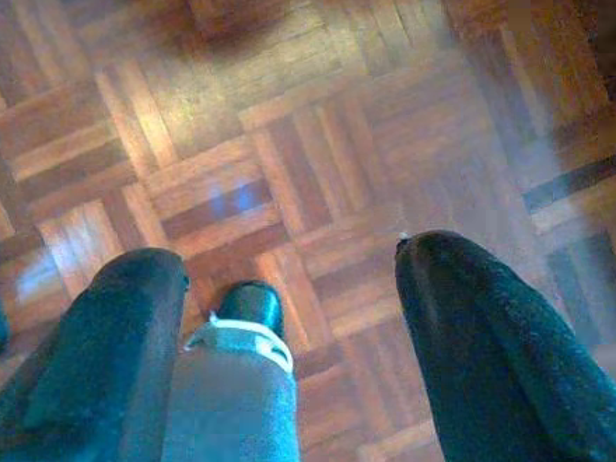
[request] From the camera, how far is the spot at [102, 336]?
A. 64 mm
B. 107 mm
[reply] A
[request] Roughly how far is the spot at [273, 199] from the spot at [381, 213] in the actual scene?
A. 76 mm
B. 122 mm
C. 319 mm
D. 198 mm
[reply] B
[request] The spot at [273, 199] — depth?
A. 630 mm
B. 1107 mm
[reply] A
[request] Say the depth of the spot at [381, 213].
A. 636 mm
B. 1694 mm
C. 390 mm
D. 1038 mm
[reply] A
[request] From the camera, how far is the spot at [182, 69]?
A. 951 mm
B. 606 mm
[reply] B
[request] How far is the spot at [102, 336] from the spot at [182, 69]?
A. 301 mm
B. 585 mm
[reply] B
